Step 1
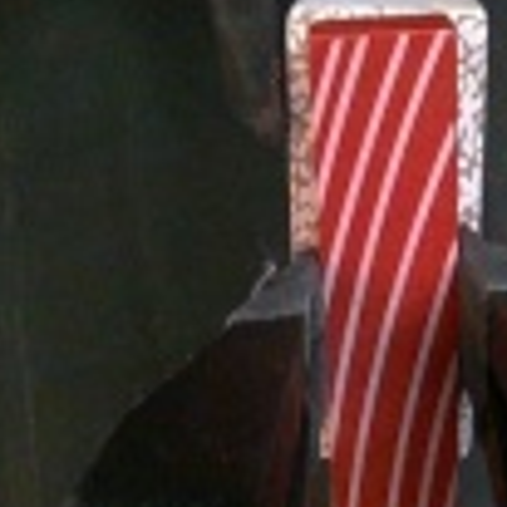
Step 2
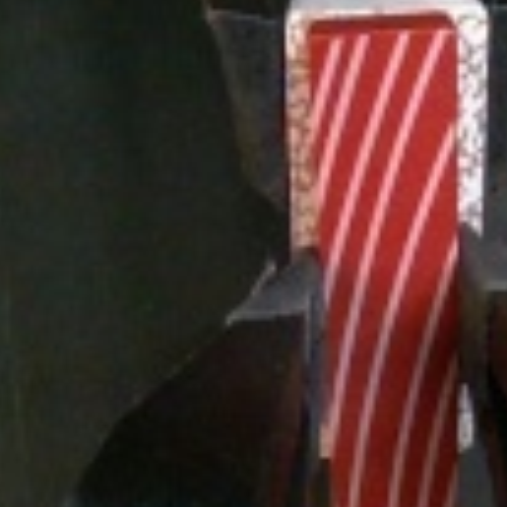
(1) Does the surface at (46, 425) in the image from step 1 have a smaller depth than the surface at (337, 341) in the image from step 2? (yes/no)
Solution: no
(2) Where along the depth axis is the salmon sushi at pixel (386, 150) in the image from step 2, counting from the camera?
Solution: 0.125 m
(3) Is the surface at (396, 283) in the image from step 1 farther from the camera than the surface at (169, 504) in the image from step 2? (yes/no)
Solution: yes
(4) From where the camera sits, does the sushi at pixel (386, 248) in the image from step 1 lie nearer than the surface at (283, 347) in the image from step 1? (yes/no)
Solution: no
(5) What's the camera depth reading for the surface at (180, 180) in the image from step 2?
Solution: 0.312 m
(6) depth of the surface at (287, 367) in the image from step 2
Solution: 0.100 m
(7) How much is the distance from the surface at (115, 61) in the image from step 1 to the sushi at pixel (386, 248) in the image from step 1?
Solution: 0.240 m
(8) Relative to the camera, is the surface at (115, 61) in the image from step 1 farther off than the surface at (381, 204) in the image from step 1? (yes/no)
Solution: yes
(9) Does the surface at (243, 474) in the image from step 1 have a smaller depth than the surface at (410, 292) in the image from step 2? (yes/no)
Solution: yes
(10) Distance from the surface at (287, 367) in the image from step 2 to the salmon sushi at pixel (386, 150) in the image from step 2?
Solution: 0.038 m
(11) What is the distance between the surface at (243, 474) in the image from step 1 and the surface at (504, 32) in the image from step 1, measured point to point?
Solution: 0.261 m
